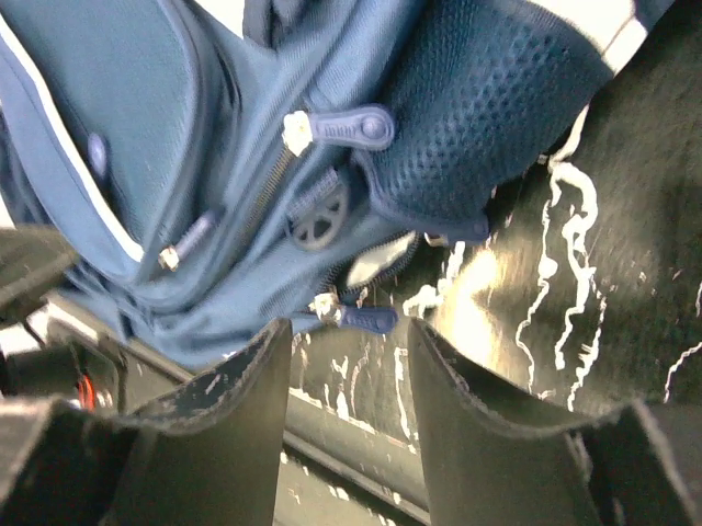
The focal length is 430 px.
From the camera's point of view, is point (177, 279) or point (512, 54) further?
point (177, 279)

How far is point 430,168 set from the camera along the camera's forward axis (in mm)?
130

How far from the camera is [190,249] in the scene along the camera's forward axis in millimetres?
193

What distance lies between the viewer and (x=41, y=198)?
0.247 metres

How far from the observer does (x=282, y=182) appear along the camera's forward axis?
0.549 feet

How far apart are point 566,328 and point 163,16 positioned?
193mm

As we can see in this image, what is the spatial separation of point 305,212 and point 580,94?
3.75 inches

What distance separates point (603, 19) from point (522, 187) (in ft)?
0.259

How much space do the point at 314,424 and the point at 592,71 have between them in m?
0.226

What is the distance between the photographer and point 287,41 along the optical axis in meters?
0.140

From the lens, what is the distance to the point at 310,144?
151mm

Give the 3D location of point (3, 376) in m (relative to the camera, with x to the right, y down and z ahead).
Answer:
(-0.332, 0.103, 0.401)

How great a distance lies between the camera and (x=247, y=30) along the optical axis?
143mm

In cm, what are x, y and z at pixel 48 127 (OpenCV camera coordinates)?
(-16.0, -7.3, 22.2)

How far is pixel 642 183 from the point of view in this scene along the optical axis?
0.151 meters

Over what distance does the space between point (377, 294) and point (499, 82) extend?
0.129 meters

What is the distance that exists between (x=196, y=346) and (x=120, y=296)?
62mm

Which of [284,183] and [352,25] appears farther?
[284,183]

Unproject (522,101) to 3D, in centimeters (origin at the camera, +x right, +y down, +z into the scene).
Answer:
(4.5, -4.5, 11.6)

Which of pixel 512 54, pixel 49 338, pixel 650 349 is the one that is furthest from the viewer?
pixel 49 338

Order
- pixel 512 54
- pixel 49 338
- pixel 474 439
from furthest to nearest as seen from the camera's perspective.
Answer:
pixel 49 338, pixel 512 54, pixel 474 439

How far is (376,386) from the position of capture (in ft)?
0.744

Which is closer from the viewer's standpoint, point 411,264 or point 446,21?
point 446,21
